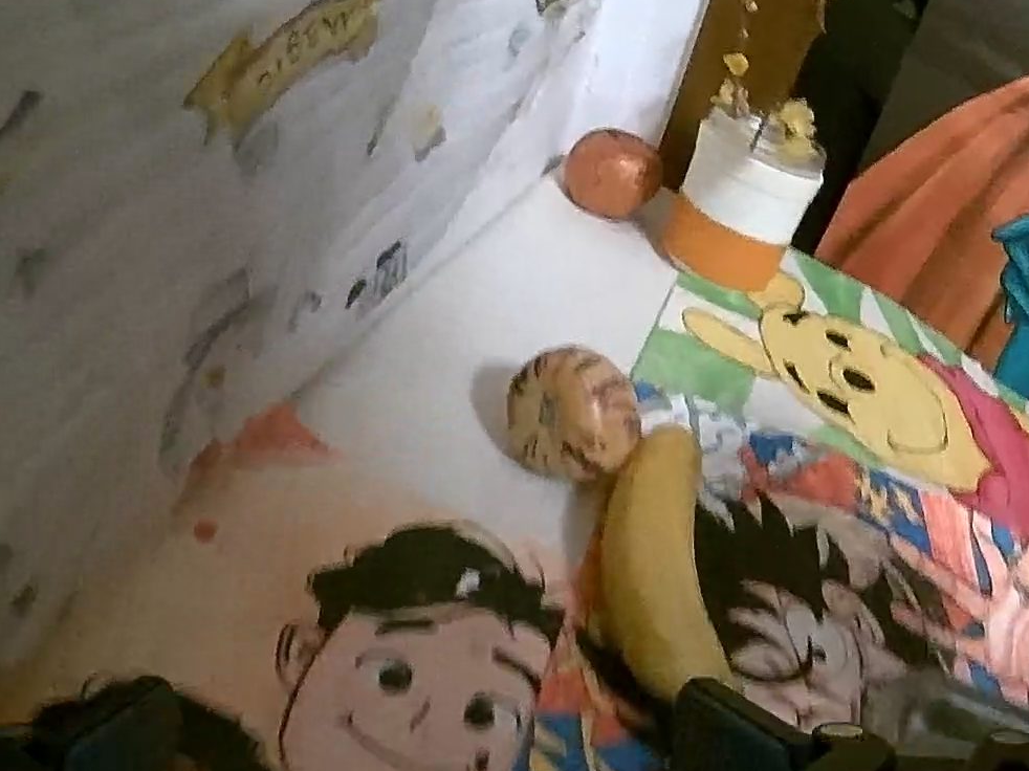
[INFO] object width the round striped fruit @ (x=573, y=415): 51 mm.
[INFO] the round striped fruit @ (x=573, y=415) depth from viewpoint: 280 mm.
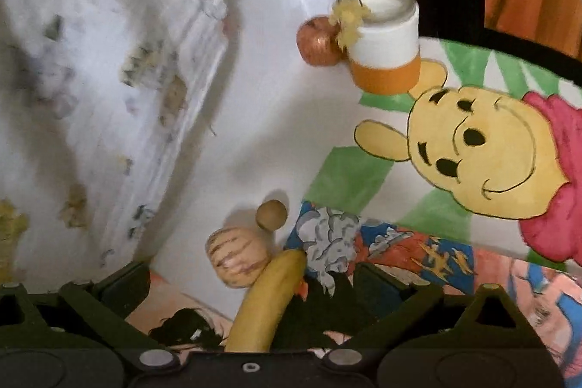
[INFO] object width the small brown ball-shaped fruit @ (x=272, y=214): 30 mm.
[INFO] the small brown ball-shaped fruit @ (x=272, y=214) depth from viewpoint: 282 mm.
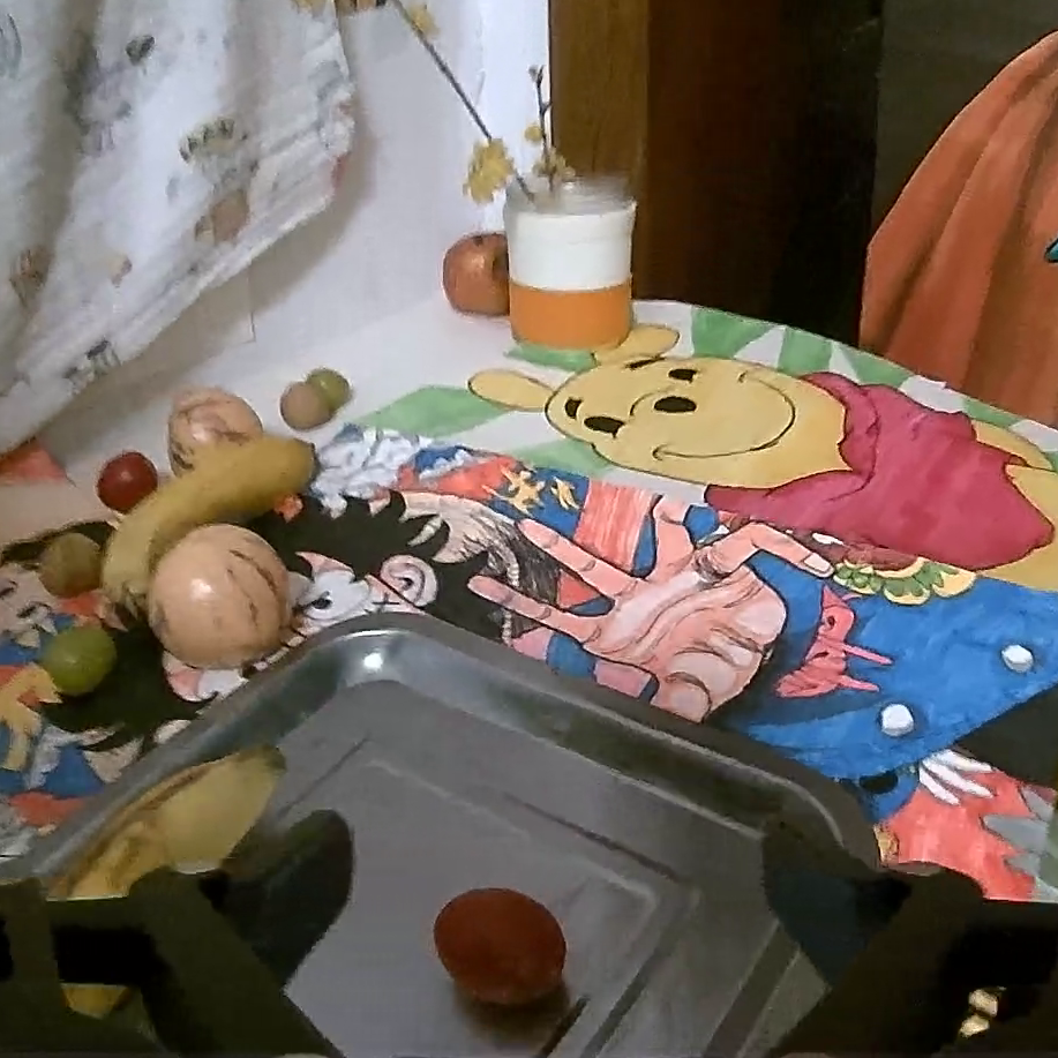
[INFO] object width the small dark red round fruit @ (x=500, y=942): 31 mm.
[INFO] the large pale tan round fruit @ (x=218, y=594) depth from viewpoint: 280 mm.
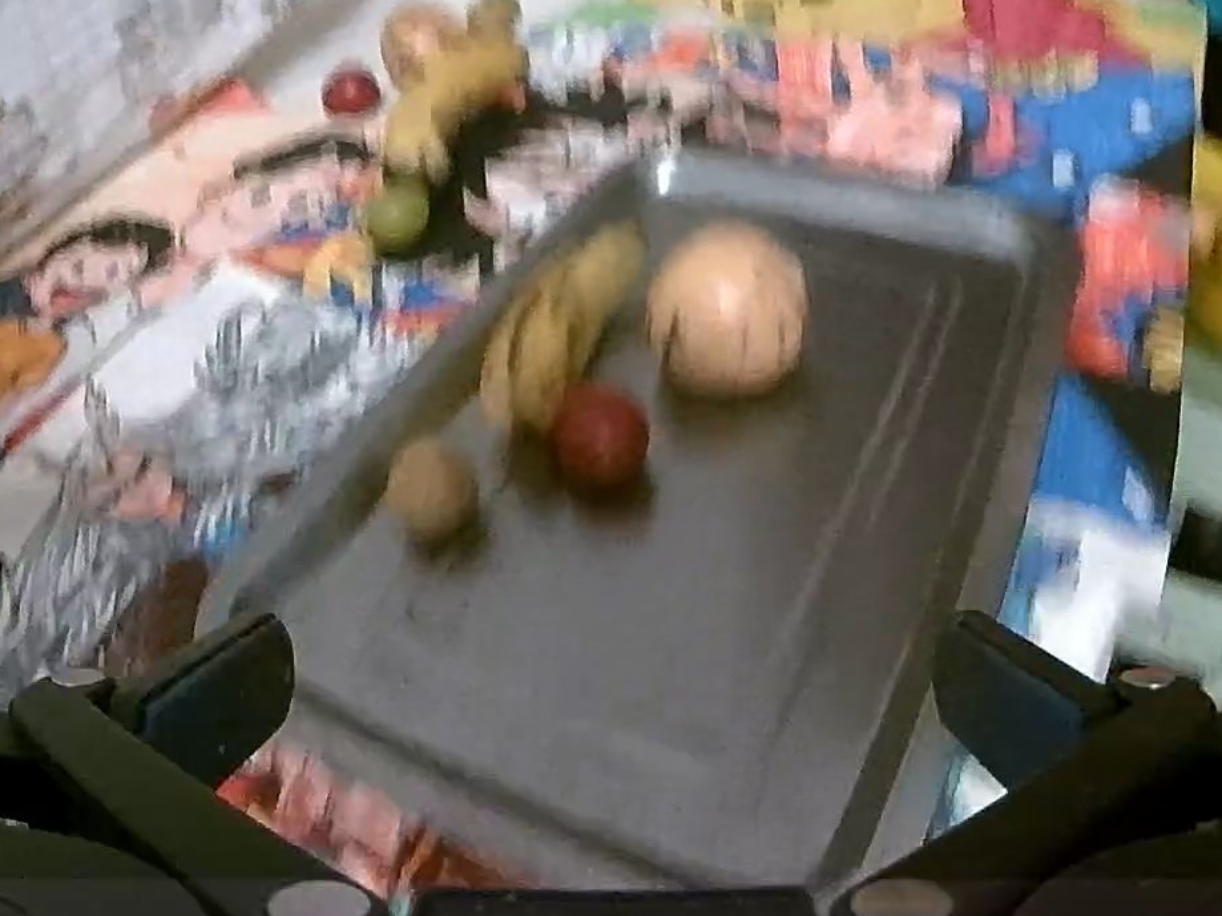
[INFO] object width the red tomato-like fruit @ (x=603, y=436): 31 mm.
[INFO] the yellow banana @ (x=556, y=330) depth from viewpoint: 329 mm.
